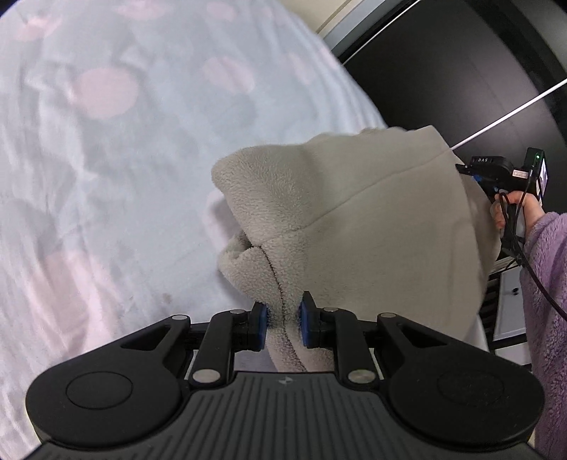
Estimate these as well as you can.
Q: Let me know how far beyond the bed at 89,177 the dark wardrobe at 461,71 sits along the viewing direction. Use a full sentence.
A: Along the optical axis, the dark wardrobe at 461,71 lies beyond the bed at 89,177 by 71.4 centimeters.
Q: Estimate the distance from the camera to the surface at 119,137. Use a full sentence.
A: By my estimate, the surface at 119,137 is 15.4 centimeters from the camera.
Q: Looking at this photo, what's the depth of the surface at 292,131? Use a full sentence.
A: The range from the camera to the surface at 292,131 is 27.6 centimeters.
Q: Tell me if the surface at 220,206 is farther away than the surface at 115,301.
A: yes
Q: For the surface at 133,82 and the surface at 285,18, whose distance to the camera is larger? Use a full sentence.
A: Of the surface at 133,82 and the surface at 285,18, the one sitting further away is the surface at 285,18.
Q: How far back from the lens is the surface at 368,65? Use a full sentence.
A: Measured from the camera, the surface at 368,65 is 116.9 centimeters away.
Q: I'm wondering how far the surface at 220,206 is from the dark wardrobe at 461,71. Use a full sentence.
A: The vector from the dark wardrobe at 461,71 to the surface at 220,206 has a length of 134.9 centimeters.
